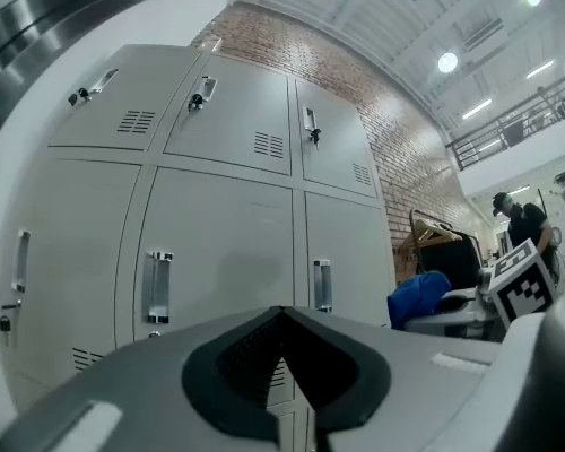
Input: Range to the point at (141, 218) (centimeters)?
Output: 22.8 cm.
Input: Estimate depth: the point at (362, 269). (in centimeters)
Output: 37.5 cm.
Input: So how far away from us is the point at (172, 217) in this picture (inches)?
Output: 9.8 in.
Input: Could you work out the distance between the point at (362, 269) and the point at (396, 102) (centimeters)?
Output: 381.2 cm.
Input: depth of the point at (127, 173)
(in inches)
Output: 9.1 in.
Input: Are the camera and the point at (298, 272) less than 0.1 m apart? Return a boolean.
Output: False
